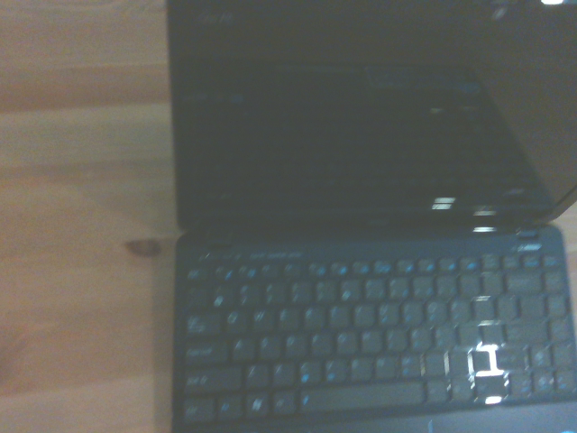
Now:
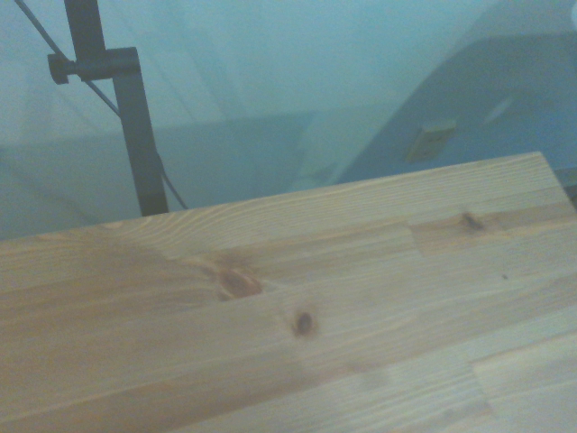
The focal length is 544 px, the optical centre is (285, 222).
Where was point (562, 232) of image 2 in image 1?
out of view
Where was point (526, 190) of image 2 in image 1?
out of view
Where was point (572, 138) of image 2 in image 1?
out of view
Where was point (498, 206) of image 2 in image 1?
out of view
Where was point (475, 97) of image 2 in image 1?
out of view
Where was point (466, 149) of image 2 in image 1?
out of view
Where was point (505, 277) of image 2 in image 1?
out of view
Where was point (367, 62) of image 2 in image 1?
out of view
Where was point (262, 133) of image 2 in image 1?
out of view
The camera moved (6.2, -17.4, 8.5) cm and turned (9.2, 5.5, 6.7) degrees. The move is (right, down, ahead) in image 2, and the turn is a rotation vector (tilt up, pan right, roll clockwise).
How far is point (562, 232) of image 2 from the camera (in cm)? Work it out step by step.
Same point in image 1: out of view, so can't triangulate
Depth by eye ≈ 53.6 cm
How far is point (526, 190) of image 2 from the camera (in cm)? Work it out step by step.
Same point in image 1: out of view, so can't triangulate
Depth by eye ≈ 55.1 cm
